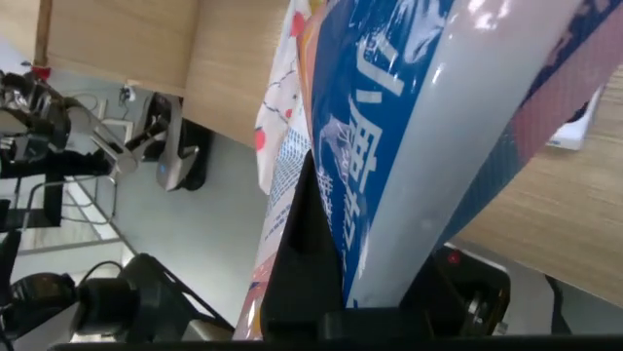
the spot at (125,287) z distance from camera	49.9 cm
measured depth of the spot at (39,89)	140.3 cm
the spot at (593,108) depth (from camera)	24.5 cm
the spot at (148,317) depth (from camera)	48.1 cm
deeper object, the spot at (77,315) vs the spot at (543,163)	The spot at (77,315)
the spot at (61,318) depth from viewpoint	43.8 cm
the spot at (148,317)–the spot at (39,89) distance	144.8 cm
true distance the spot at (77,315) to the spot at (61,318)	1.7 cm
